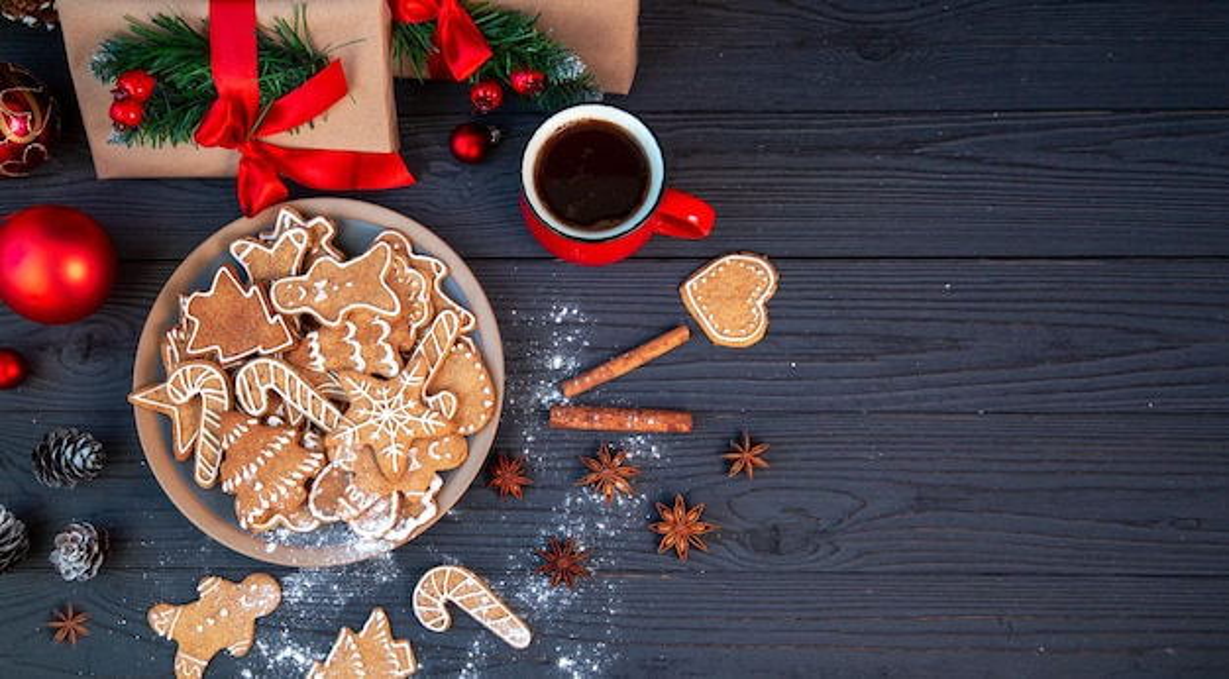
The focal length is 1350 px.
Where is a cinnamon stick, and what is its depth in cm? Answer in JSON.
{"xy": [619, 418], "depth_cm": 84.8}
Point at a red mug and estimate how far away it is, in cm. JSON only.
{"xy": [601, 187], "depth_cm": 80.9}
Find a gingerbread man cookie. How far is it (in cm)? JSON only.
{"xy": [340, 287], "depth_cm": 81.0}
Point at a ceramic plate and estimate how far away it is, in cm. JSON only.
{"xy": [216, 501], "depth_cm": 82.7}
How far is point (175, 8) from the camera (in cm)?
78.4
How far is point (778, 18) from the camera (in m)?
0.875
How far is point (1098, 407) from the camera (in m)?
0.859
